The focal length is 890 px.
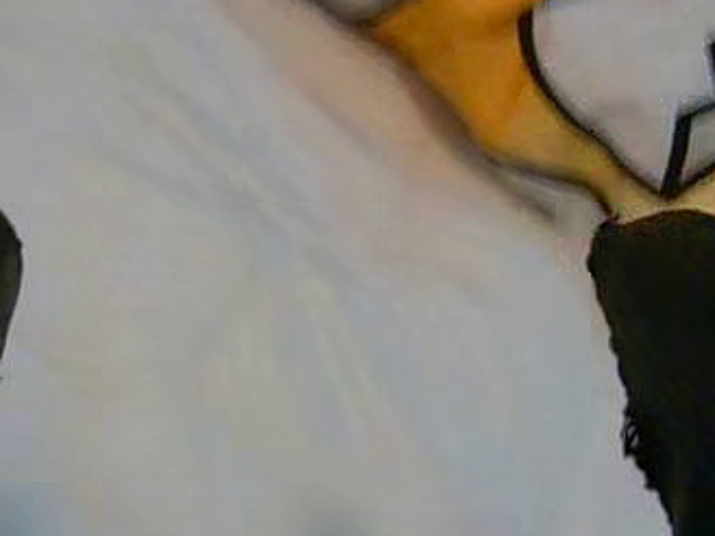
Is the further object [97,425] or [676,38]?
[676,38]

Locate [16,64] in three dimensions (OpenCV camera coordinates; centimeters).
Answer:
(-12.3, -7.3, 30.3)

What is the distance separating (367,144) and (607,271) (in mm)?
253

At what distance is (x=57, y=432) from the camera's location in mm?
238

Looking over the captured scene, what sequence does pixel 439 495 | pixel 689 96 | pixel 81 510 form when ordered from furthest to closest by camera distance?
1. pixel 689 96
2. pixel 439 495
3. pixel 81 510

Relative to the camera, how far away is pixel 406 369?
30.0cm

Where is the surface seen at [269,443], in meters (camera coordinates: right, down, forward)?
(-0.026, 0.051, 0.266)

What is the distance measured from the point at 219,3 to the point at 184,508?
21.7 cm

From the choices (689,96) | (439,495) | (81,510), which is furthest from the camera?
(689,96)

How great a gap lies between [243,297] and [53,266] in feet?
0.20

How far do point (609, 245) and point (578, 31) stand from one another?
265mm

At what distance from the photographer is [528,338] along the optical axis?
12.88 inches

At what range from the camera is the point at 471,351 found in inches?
12.39

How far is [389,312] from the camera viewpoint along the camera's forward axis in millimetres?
311

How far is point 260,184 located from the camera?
0.32 metres

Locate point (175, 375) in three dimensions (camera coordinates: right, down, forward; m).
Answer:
(-0.054, 0.032, 0.264)

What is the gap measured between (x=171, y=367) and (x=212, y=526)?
0.05m

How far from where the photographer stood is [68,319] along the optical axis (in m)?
0.26

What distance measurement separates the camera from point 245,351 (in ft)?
0.91

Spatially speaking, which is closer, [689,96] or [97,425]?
[97,425]

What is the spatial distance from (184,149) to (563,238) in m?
0.15

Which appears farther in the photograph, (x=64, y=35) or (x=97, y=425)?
(x=64, y=35)

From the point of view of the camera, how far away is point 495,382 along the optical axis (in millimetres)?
312
